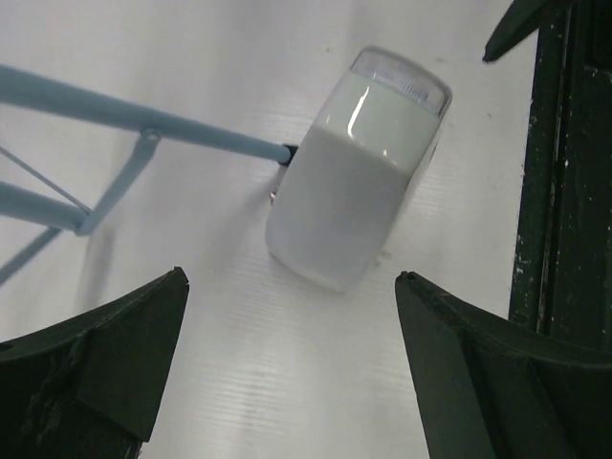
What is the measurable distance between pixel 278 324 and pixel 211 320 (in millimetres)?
55

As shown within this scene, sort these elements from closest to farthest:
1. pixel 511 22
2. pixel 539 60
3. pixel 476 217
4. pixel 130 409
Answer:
pixel 130 409 → pixel 511 22 → pixel 476 217 → pixel 539 60

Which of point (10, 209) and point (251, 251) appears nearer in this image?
point (10, 209)

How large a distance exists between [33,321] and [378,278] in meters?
0.29

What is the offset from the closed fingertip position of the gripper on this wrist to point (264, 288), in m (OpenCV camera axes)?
(-0.030, 0.026, 0.164)

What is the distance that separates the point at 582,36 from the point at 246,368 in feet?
1.40

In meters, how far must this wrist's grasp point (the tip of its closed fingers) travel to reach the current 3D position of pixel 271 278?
0.17

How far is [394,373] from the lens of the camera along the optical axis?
0.30 metres

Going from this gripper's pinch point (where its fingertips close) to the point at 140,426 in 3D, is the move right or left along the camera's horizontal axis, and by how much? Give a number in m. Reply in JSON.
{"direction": "left", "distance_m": 0.042}

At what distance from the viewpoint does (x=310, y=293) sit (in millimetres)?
313

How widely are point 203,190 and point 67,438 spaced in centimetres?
26.4

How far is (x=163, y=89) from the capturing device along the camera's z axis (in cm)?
33.6

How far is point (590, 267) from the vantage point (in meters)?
0.32

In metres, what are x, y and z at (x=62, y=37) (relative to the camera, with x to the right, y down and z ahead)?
(-0.227, -0.181, 0.342)

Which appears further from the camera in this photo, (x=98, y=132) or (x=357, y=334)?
(x=98, y=132)

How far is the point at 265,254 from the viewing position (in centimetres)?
31.6

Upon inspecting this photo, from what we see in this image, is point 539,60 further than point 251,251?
Yes

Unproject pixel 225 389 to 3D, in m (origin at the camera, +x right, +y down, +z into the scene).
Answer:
(-0.067, 0.126, 0.302)

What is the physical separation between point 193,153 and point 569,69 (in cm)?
35.4

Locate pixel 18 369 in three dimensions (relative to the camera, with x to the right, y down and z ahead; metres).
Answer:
(-0.049, 0.023, 0.062)

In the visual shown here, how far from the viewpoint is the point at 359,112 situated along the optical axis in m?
0.13

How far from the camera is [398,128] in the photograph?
4.98 inches

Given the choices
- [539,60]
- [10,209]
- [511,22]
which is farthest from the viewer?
[539,60]

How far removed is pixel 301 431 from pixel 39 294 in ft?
0.81

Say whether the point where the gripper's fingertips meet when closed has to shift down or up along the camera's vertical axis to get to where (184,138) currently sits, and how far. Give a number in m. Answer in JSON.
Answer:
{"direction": "up", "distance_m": 0.071}

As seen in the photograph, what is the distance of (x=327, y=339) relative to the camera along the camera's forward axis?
0.31 meters

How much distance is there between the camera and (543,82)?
344mm
